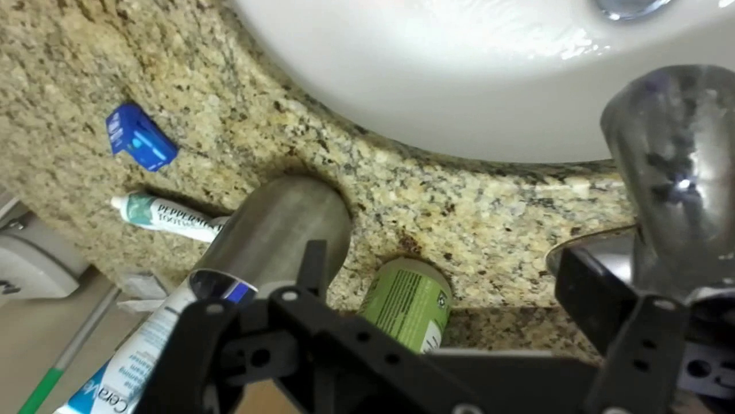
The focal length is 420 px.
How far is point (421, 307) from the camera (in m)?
0.31
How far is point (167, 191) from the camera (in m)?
0.41
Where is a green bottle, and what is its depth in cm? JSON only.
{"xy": [407, 304], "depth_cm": 30.5}
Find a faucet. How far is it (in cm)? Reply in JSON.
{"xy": [677, 177], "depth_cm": 13.9}
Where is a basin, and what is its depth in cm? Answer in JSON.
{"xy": [459, 97], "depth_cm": 24.1}
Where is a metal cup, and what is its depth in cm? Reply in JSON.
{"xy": [287, 230], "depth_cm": 27.3}
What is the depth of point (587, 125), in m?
0.22
